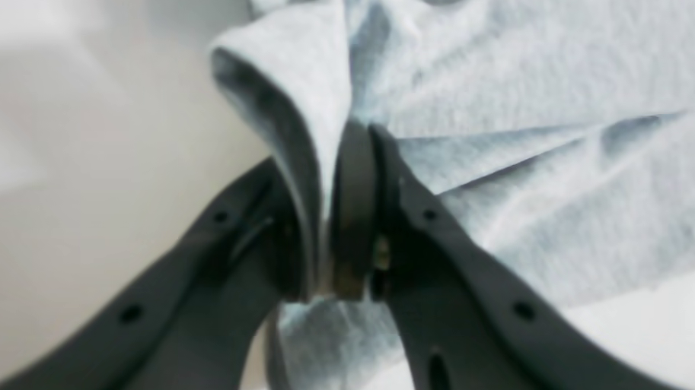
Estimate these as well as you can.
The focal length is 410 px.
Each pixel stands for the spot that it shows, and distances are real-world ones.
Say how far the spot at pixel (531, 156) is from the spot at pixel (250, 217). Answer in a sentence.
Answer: The Euclidean distance from the spot at pixel (531, 156) to the spot at pixel (250, 217) measures 9.7 cm.
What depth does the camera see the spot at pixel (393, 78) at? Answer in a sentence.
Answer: The camera is separated from the spot at pixel (393, 78) by 12.0 cm.
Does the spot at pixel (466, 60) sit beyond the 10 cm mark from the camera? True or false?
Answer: true
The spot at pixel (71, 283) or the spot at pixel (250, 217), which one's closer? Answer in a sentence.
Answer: Out of the spot at pixel (250, 217) and the spot at pixel (71, 283), closest to the camera is the spot at pixel (250, 217).
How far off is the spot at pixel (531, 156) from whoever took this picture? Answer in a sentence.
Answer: Judging by eye, the spot at pixel (531, 156) is 13.8 cm from the camera.
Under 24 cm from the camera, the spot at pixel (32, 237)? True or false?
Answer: true
